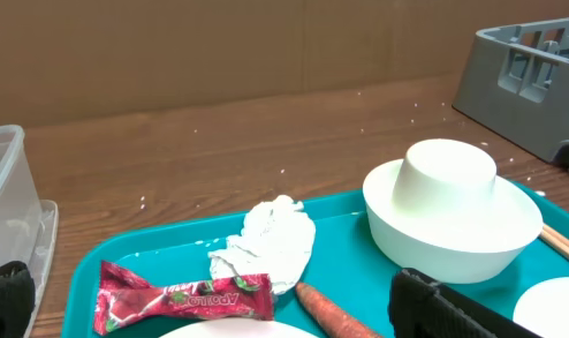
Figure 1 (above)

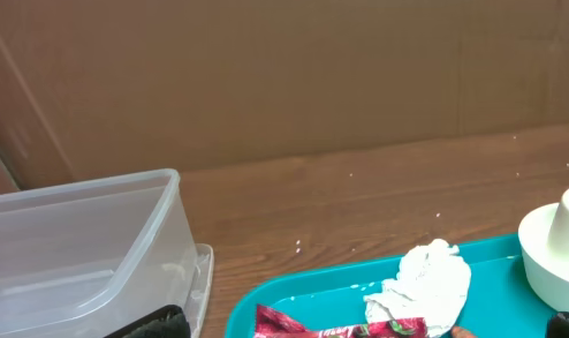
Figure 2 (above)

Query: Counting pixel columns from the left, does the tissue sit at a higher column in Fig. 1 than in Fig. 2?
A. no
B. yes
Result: A. no
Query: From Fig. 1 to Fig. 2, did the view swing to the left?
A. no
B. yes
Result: B. yes
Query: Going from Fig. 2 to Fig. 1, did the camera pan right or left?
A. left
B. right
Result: B. right
